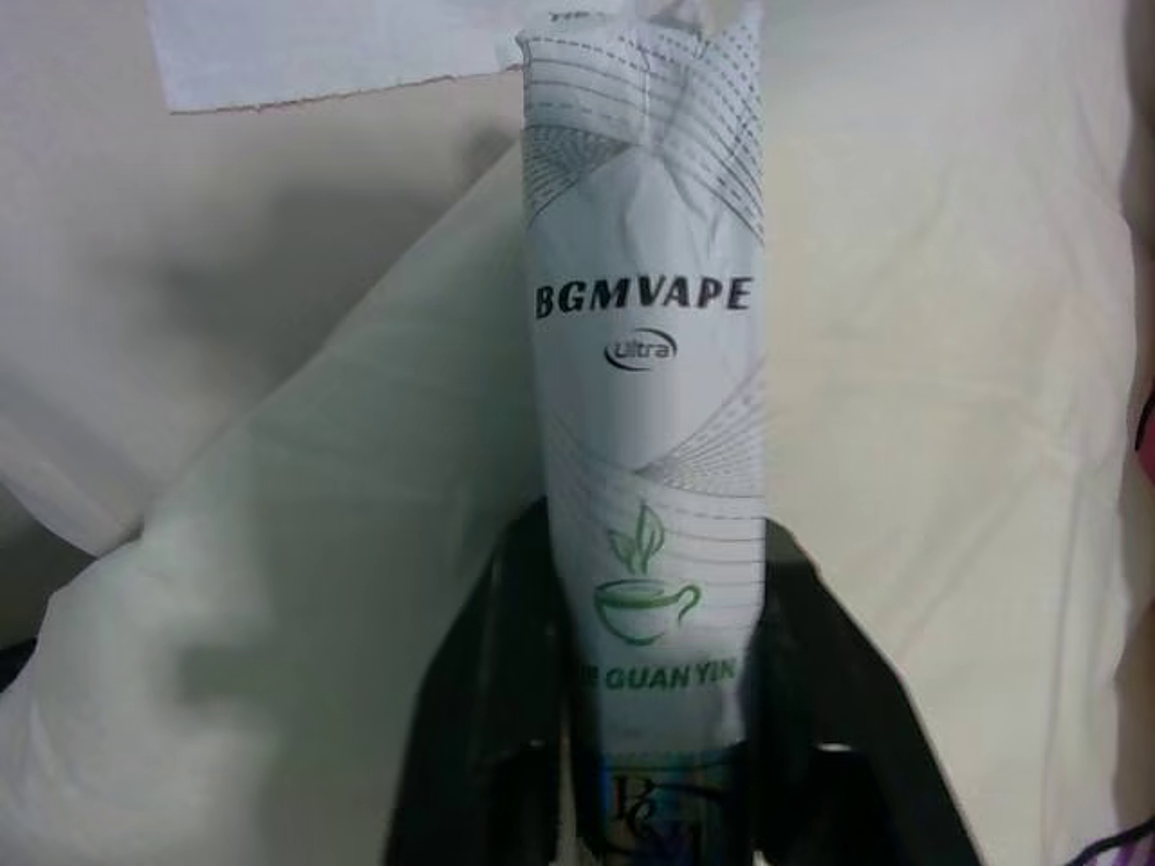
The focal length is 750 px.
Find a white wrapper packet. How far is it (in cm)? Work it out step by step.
Location: (643, 109)
Edges: (543, 436), (761, 432)
Size in the image = √((761 - 543)² + (436 - 432)²) = 218 px
Real size ≈ 2.2 cm
Distance from the camera = focal length · real size / size in the image = 750 · 2.2 / 218 = 7.6 cm
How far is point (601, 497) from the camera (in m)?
0.07
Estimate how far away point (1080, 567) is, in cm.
13.9
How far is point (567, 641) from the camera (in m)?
0.07
